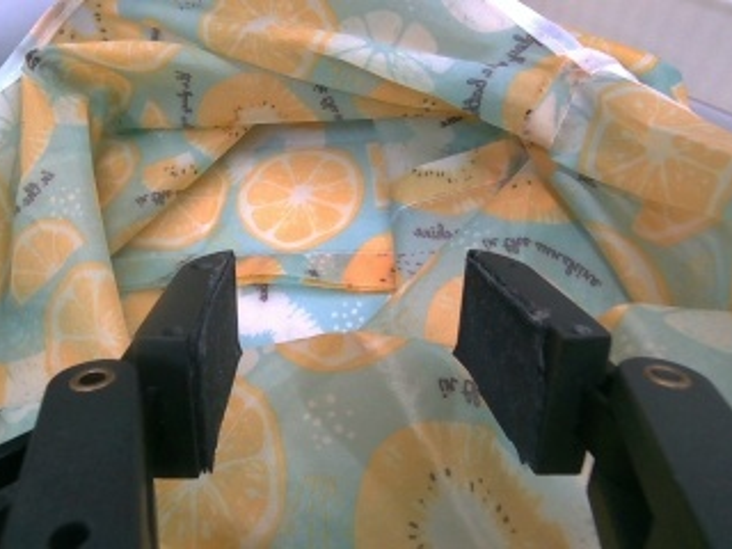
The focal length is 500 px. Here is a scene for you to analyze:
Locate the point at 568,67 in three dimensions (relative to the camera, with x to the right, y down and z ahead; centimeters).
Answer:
(5.9, -6.1, 15.2)

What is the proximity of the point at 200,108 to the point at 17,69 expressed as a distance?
0.218ft

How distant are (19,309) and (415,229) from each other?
12.8cm

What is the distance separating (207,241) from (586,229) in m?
0.13

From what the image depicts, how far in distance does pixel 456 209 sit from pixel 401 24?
65 millimetres

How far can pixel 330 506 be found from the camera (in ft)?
0.31

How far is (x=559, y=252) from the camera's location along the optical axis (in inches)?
5.84

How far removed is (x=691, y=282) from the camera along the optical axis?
13.1 centimetres

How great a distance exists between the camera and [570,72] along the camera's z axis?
151 mm

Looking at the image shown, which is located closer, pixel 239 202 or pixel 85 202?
pixel 85 202

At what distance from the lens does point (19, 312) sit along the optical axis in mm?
145

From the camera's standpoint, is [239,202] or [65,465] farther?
[239,202]

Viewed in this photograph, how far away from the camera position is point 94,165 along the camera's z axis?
18.3 centimetres

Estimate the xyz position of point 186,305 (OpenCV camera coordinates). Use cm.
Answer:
(-2.9, 0.5, 7.8)

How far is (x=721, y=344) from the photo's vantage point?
0.10 m

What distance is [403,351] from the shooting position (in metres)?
0.11

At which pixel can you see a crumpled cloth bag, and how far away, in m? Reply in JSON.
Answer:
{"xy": [296, 195], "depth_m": 0.193}
